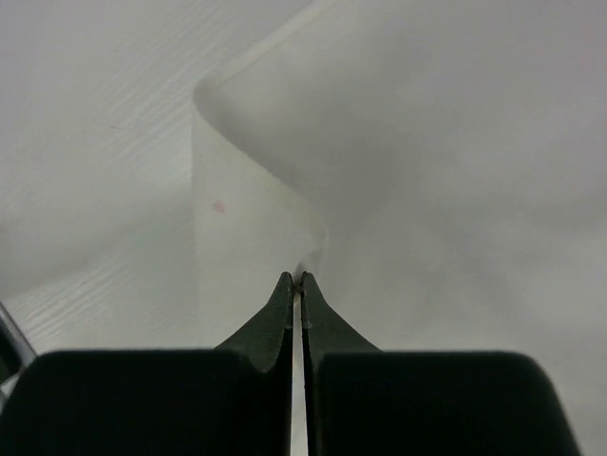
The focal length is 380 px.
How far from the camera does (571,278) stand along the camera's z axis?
0.713 ft

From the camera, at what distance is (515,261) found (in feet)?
0.724

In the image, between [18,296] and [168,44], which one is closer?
[168,44]

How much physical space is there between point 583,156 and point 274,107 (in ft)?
0.589

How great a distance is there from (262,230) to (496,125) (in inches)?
5.97

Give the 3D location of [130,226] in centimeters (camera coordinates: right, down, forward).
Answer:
(-11.8, -0.1, 25.3)

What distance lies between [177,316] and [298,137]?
0.146 m

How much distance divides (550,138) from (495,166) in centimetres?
3.3

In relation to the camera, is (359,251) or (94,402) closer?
(94,402)

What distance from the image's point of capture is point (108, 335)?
0.266 metres

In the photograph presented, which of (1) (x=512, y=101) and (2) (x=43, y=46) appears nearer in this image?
(1) (x=512, y=101)

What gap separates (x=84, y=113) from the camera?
248 millimetres

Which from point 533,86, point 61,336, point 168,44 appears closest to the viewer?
point 533,86

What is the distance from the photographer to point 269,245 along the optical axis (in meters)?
0.239

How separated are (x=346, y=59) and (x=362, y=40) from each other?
0.046ft

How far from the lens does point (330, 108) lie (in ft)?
0.737

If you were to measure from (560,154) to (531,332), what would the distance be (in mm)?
106

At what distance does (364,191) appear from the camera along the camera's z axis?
22.8 cm

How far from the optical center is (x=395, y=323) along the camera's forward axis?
235mm

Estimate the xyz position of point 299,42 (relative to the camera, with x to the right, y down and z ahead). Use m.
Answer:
(-0.002, -0.111, 0.223)

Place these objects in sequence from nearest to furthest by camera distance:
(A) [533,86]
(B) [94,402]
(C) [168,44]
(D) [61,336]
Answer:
(B) [94,402]
(A) [533,86]
(C) [168,44]
(D) [61,336]

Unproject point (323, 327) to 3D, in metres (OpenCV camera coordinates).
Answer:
(0.005, 0.024, 0.090)

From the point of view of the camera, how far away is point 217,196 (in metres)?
0.238
